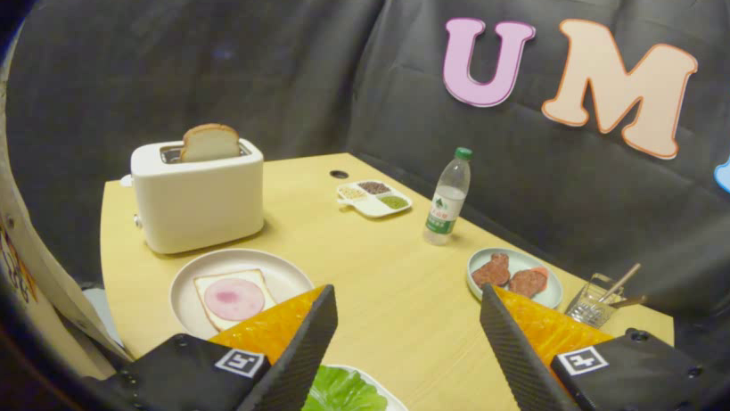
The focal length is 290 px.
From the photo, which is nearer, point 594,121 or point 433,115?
point 594,121

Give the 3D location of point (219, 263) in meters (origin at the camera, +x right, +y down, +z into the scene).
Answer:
(-0.232, 0.107, 0.413)

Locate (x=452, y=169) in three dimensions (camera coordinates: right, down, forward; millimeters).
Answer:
(165, -77, 533)

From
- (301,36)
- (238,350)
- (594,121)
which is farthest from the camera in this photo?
(301,36)

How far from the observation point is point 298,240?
565mm

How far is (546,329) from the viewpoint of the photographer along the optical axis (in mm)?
87

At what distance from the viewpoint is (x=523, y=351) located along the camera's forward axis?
7.8cm

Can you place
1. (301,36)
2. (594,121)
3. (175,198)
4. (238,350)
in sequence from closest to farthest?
(238,350) < (175,198) < (594,121) < (301,36)

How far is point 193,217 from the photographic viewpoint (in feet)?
1.345

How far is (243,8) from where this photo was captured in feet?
2.174

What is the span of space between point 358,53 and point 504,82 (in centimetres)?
55.4

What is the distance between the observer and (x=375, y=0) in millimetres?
812

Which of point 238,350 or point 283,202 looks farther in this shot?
point 283,202

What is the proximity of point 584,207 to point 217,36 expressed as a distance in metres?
1.180

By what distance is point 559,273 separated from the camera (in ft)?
1.726

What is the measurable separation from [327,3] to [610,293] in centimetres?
119.7

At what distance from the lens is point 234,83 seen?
80.9 centimetres

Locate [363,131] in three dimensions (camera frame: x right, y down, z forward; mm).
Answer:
(-12, -308, 1038)

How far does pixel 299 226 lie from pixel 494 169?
52.4cm

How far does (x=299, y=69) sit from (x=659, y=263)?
124.9 cm

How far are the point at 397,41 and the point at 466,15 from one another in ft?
0.905

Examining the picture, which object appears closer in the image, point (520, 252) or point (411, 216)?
point (520, 252)

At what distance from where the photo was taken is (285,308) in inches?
4.85
